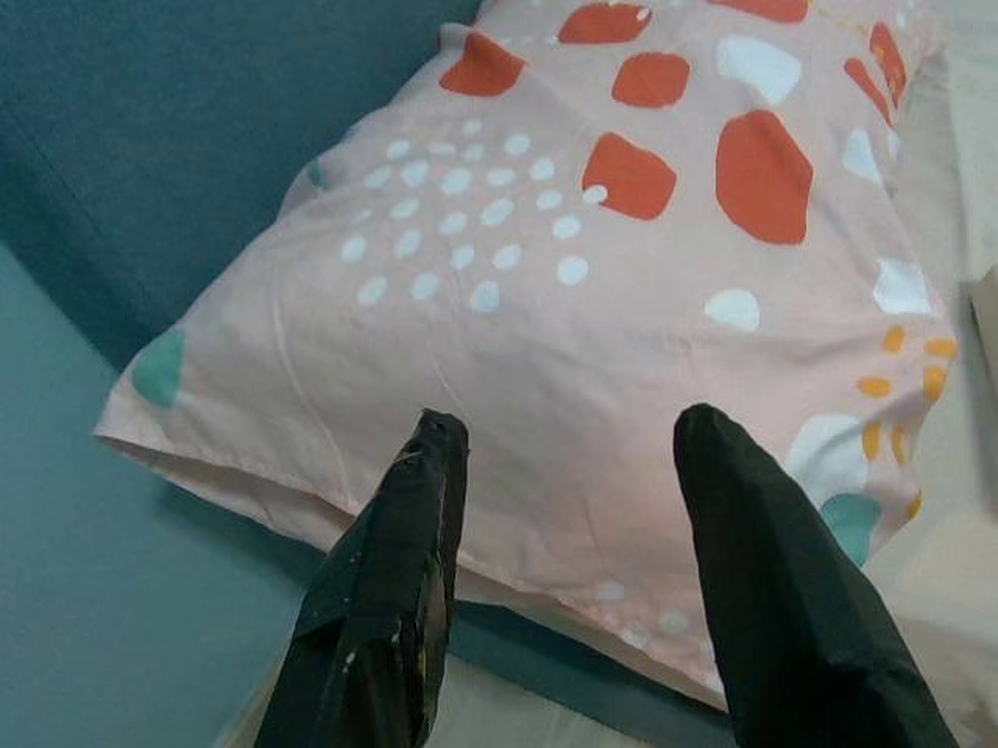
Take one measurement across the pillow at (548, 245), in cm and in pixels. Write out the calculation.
Real size ≈ 31.7 cm
Endpoints: (320, 155), (938, 400)
Size in the image = √((938 - 320)² + (400 - 155)²) = 665 px
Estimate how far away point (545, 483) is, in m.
0.268
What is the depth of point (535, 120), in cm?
31.3
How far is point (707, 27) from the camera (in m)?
0.344
